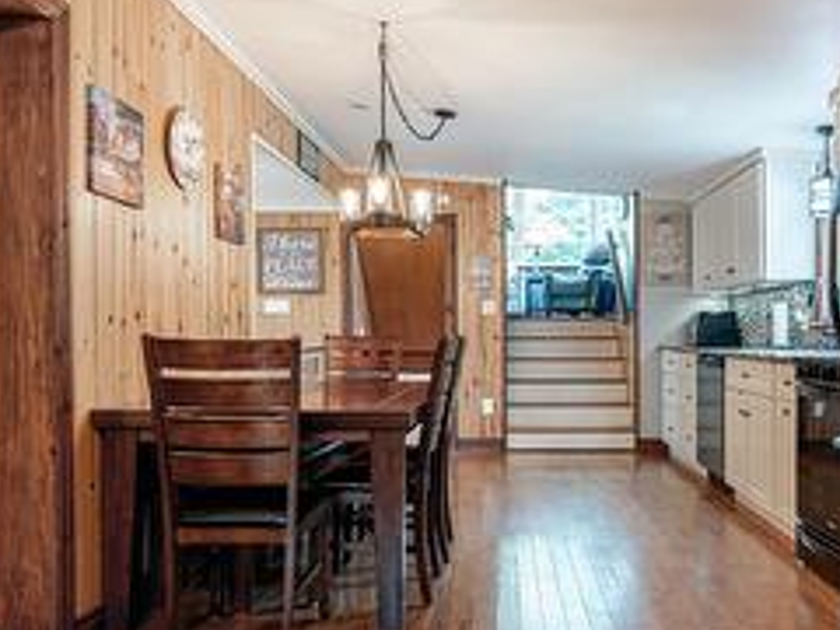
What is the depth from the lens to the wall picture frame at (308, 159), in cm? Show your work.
Edges: (298, 129), (319, 183)
Physical size across the line of sight ≈ 39.9 cm
Size in pixels = √((319 - 298)² + (183 - 129)²) = 58 px
Focal length ≈ 840 px
Depth = focal length × physical size / size in pixels = 840 × 39.9 / 58 = 577.9 cm
